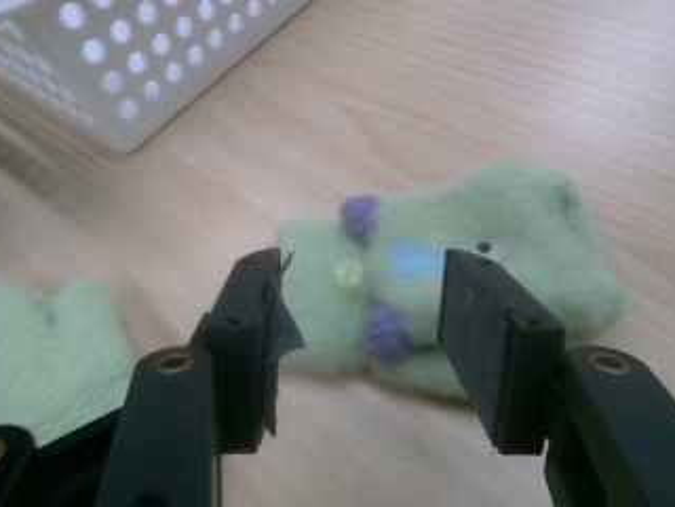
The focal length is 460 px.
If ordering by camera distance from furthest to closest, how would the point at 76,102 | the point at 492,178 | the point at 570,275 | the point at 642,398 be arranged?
the point at 76,102
the point at 492,178
the point at 570,275
the point at 642,398

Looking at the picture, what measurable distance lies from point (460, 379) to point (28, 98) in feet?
0.966

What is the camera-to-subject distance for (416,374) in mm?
143

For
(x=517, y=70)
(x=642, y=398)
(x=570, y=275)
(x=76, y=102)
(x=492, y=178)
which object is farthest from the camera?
(x=517, y=70)

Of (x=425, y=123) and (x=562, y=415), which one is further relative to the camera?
(x=425, y=123)

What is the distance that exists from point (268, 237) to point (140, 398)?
131 mm

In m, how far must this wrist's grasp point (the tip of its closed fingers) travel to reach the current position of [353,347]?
0.041

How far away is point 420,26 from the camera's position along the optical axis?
253 millimetres

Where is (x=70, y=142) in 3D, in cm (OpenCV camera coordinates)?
(-14.3, -5.9, 23.9)

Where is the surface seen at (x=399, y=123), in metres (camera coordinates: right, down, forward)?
(0.029, -0.061, 0.215)

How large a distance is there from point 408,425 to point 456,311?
6.4 centimetres

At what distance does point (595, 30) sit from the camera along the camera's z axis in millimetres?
234

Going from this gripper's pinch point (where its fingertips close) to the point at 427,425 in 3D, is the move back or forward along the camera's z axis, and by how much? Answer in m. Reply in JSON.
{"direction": "forward", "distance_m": 0.031}

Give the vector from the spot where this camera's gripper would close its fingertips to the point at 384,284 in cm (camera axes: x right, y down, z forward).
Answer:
(1.1, 0.3, 3.5)

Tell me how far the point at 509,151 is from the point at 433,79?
58 millimetres

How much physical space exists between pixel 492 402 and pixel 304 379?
0.088 meters

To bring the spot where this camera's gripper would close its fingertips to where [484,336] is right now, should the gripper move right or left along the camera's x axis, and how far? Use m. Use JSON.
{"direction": "right", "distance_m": 0.022}

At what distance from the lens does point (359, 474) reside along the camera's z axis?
138mm

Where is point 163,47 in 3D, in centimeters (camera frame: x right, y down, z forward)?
(-8.1, -9.6, 20.9)

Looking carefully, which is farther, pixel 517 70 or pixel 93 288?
pixel 517 70

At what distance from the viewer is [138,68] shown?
0.204 metres

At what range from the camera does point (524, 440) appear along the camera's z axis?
75 millimetres

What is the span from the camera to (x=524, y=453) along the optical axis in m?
0.076

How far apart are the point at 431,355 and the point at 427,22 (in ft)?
0.642

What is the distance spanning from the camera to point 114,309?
0.163 meters

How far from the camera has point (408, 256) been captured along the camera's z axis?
0.497ft

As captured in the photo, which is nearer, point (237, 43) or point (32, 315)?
point (32, 315)
